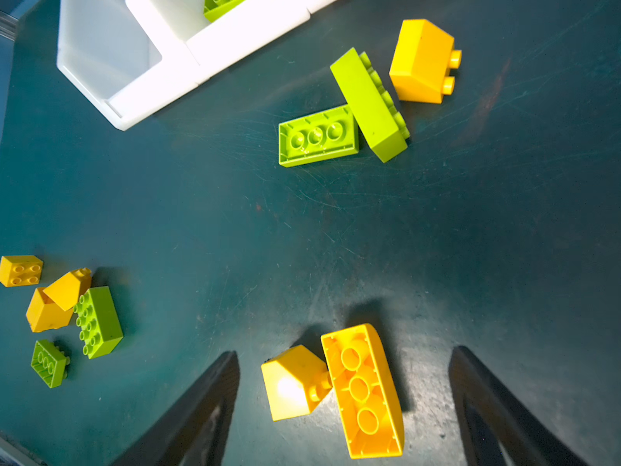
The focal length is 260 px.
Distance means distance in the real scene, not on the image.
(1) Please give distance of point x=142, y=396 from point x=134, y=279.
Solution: Around 4.4 in.
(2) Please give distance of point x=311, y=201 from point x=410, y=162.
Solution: Around 3.1 in.
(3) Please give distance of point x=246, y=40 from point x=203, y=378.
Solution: Around 9.0 in.
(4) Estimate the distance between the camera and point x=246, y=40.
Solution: Around 8.4 in.
